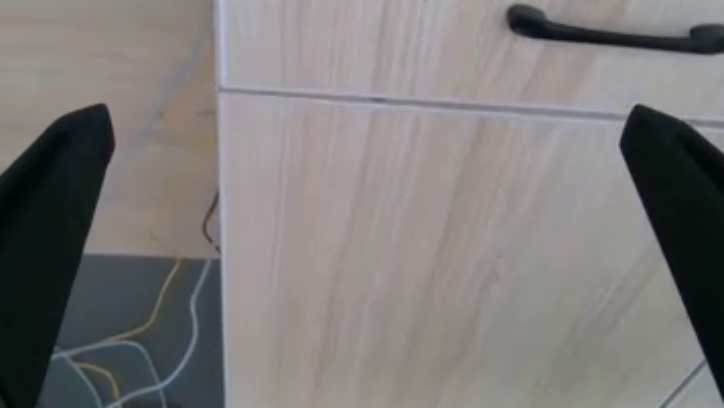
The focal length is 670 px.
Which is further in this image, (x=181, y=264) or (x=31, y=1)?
(x=181, y=264)

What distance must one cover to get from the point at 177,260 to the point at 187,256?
0.067ft

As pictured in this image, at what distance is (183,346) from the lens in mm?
1170

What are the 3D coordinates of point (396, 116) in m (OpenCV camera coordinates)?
(0.021, -0.053, 0.413)

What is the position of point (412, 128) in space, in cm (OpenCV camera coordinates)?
(3.1, -4.7, 42.1)

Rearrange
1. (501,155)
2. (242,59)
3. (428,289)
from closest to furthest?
(242,59)
(501,155)
(428,289)

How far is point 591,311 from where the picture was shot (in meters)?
0.577

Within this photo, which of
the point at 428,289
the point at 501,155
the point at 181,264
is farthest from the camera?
the point at 181,264

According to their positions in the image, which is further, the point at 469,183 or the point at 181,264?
the point at 181,264

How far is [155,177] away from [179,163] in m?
0.056

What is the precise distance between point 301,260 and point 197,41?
53.4cm

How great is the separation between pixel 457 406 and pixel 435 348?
118mm

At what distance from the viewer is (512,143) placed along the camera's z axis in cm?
43.3

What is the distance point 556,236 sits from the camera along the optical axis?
19.83 inches

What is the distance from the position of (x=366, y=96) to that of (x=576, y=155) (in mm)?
145

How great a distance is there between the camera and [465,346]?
61.6 cm

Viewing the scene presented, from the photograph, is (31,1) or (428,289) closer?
(428,289)

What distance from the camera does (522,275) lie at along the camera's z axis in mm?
538

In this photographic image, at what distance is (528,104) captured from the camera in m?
0.410

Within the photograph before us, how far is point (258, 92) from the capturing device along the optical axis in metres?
0.396

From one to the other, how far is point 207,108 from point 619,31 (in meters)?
0.755

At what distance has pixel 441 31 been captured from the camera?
1.208 feet

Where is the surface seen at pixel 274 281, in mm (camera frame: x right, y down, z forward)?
(-70, 61, 538)
